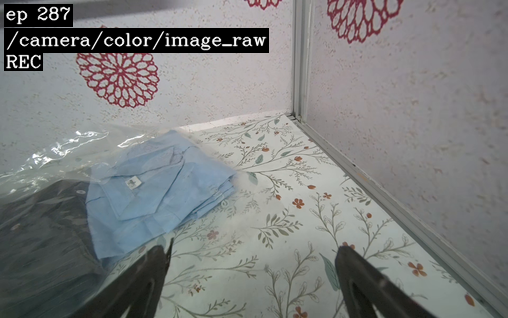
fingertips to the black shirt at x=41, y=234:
32cm
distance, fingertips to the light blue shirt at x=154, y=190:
25cm
